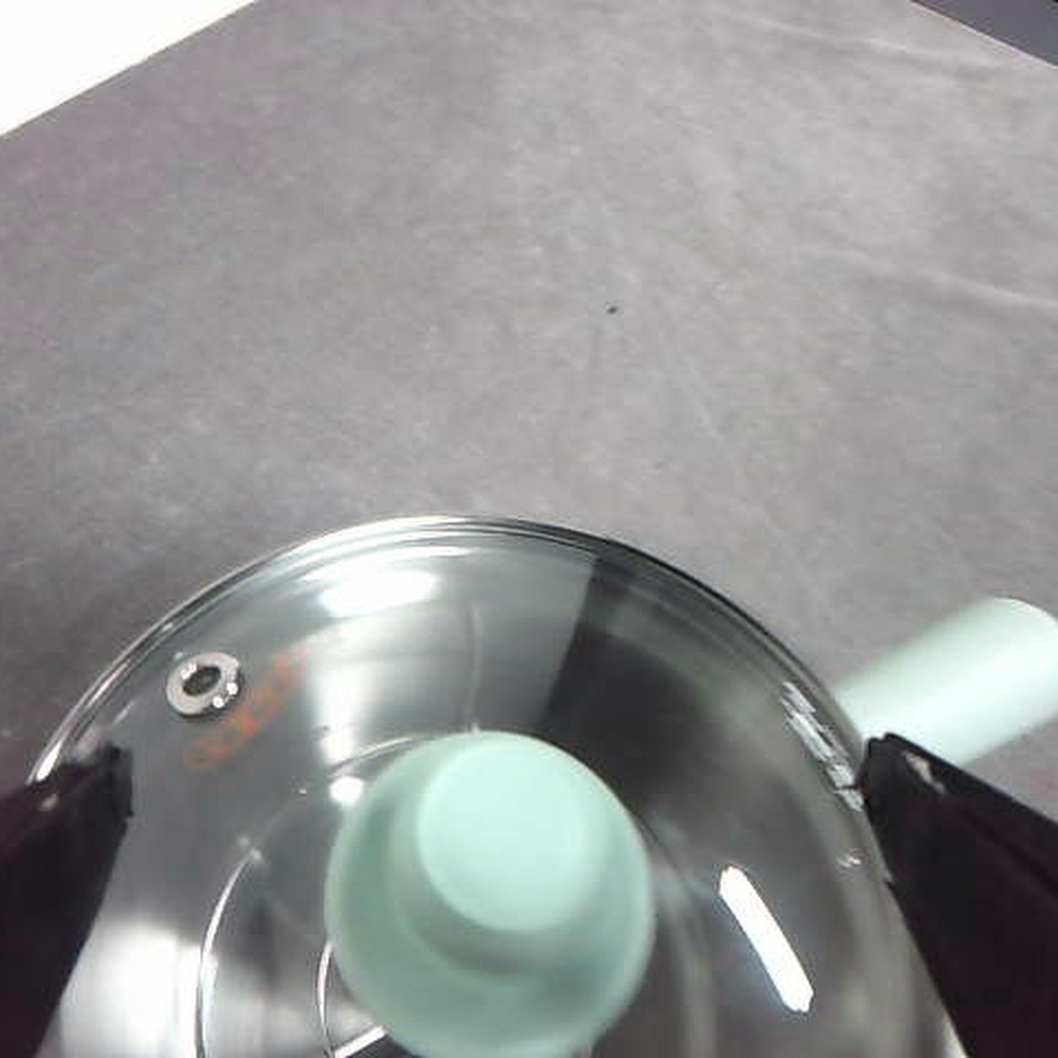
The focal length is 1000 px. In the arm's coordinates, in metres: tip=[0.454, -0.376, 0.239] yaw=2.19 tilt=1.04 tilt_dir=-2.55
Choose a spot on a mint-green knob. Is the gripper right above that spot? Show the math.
Mint-green knob: pixel (490, 902)
Where the gripper would land: (502, 816)
Offset right in the picture ≈ -0.002 m
Offset up in the picture ≈ -0.011 m
Picture right, in the arm's axes = (cos(yaw), sin(yaw)) = (cos(2.19), sin(2.19)) = (-0.580, 0.814)
Picture up, in the arm's axes = (-sin(yaw), cos(yaw)) = (-0.814, -0.580)
Move = offset right · picture right + offset up · picture up = -0.002 · (-0.580, 0.814) + (-0.011) · (-0.814, -0.580) = (0.010, 0.005) m
Target = tip + move = (0.454, -0.376) + (0.010, 0.005) = (0.464, -0.371) m
Length of the move = √(0.010² + 0.005²) = 0.011 m
Lined up (within 0.02 m)? 0.011 < 0.02, so yes
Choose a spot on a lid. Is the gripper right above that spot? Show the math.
Lid: pixel (274, 706)
Where the gripper would land: (502, 816)
Offset right in the picture ≈ -0.045 m
Offset up in the picture ≈ 0.048 m
Picture right, in the arm's axes = (cos(yaw), sin(yaw)) = (cos(2.19), sin(2.19)) = (-0.580, 0.814)
Picture up, in the arm's axes = (-sin(yaw), cos(yaw)) = (-0.814, -0.580)
Move = offset right · picture right + offset up · picture up = -0.045 · (-0.580, 0.814) + 0.048 · (-0.814, -0.580) = (-0.013, -0.064) m
Target = tip + move = (0.454, -0.376) + (-0.013, -0.064) = (0.441, -0.440) m
Length of the move = √((-0.013)² + (-0.064)²) = 0.065 m
Lined up (within 0.02 m)? 0.065 ≥ 0.02, so no
